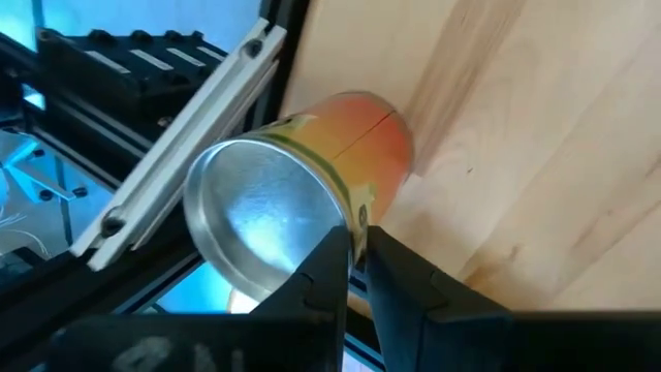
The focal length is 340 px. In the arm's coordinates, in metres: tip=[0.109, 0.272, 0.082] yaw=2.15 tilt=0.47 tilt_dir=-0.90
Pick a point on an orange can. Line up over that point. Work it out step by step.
Orange can: at (300, 186)
Spot straight below the gripper: (400, 191)
Gap right in the picture ~ -0.020 m
Gap up in the picture ~ 0.017 m
Picture right, in the arm's axes = (cos(yaw), sin(yaw)) = (cos(2.15), sin(2.15)) = (-0.547, 0.837)
Picture up, in the arm's axes = (-sin(yaw), cos(yaw)) = (-0.837, -0.547)
Move = gap right * picture right + gap up * picture up = -0.020 * (-0.547, 0.837) + 0.017 * (-0.837, -0.547) = (-0.003, -0.026) m
New position = tip + move = (0.109, 0.272) + (-0.003, -0.026) = (0.106, 0.246) m
Distance to move = sqrt((-0.003)**2 + (-0.026)**2) = 0.026 m
Lined up before the move (within 0.02 m)? 0.026 >= 0.02, so no
